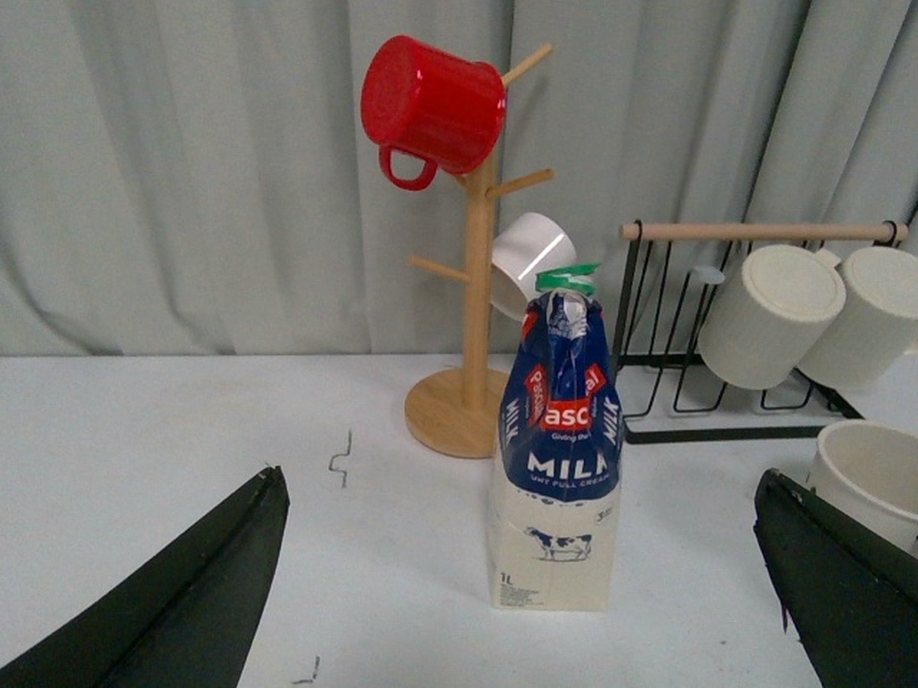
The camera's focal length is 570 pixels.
Estimate the physical length of the small white cup at (779,301) from the picture. Report lengths in centimeters. Round it. Write numbers in words.
Answer: Twelve centimetres
how wide the small white cup at (779,301) is, in centimeters? Round it. Write numbers in words.
Answer: Eight centimetres
Checking: how far is the green cap at (575,278) from my camera right now, in centimeters? Round it. Write numbers in words.
Answer: Twenty-nine centimetres
What distance separates the green cap at (575,278) from the small white cup at (779,301), in centimeters? Round it. Write numbers in words.
Answer: Twenty-one centimetres
What's the z-distance of the small white cup at (779,301) from the camera, in centimeters? Round it. Write numbers in words.
Answer: Forty-one centimetres
